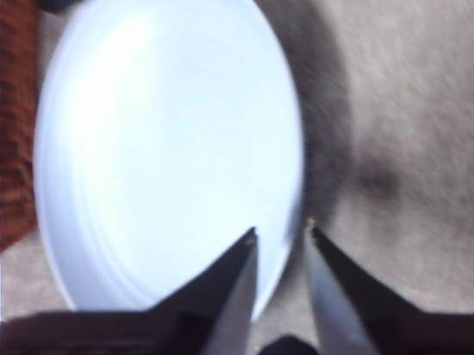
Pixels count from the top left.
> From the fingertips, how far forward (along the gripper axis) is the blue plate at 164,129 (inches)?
About 3.9 in
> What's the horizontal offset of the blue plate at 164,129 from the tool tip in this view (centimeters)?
Left by 6.5 cm
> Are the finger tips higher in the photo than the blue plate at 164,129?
No
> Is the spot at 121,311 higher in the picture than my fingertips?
No
